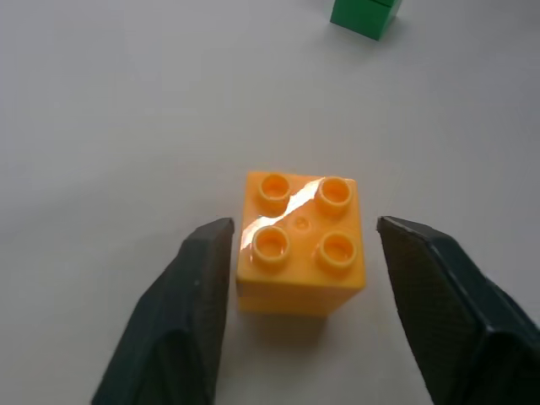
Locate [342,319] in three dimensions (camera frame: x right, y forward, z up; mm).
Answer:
(21, 99, -35)

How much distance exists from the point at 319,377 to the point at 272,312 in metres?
0.02

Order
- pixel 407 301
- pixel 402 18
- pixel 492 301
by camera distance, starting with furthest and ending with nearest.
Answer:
pixel 402 18 → pixel 407 301 → pixel 492 301

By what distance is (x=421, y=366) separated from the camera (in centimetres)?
7.7

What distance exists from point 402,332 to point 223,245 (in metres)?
0.06

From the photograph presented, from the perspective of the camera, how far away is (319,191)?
0.297ft

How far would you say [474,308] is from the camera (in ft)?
0.20

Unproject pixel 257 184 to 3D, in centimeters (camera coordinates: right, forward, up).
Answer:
(-0.4, 9.5, 0.6)

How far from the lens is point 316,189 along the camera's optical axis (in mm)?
97

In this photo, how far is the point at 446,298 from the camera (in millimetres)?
66

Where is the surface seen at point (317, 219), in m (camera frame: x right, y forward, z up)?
(0.013, 0.090, -0.004)

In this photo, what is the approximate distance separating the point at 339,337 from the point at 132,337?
0.06 metres

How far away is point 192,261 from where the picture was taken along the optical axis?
0.07 metres

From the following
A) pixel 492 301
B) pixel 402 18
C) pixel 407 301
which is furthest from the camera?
pixel 402 18

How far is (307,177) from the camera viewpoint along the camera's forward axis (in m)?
0.10

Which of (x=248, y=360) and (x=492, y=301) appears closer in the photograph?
(x=492, y=301)

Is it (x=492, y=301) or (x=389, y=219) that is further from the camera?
(x=389, y=219)

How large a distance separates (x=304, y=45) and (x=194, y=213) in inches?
4.47

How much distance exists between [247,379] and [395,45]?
177 mm

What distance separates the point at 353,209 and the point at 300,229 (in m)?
0.01

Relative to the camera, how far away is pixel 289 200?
0.10 metres

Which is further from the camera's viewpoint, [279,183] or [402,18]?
[402,18]

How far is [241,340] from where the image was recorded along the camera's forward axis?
9.6 cm
